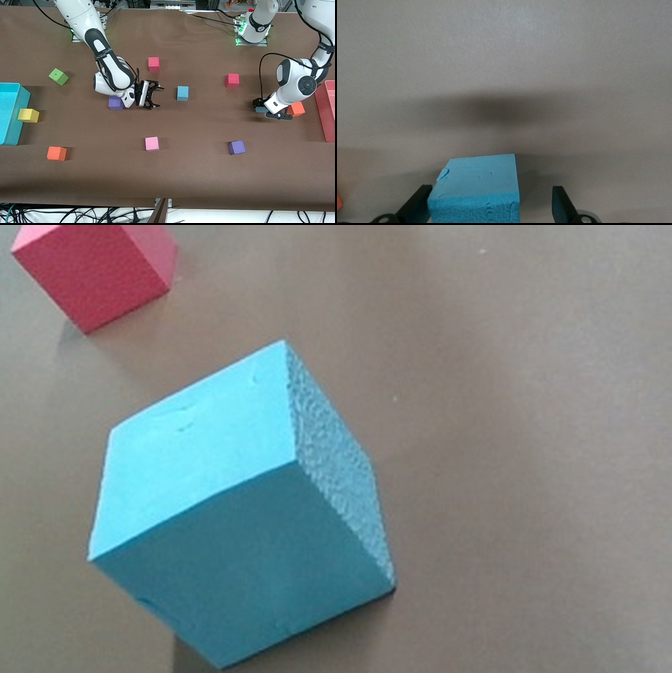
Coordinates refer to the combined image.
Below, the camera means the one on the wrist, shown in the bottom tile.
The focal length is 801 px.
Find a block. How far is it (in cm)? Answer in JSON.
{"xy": [244, 508], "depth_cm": 20.4}
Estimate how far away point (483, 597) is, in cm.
22.2
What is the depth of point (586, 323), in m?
0.282
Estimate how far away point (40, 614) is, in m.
0.299
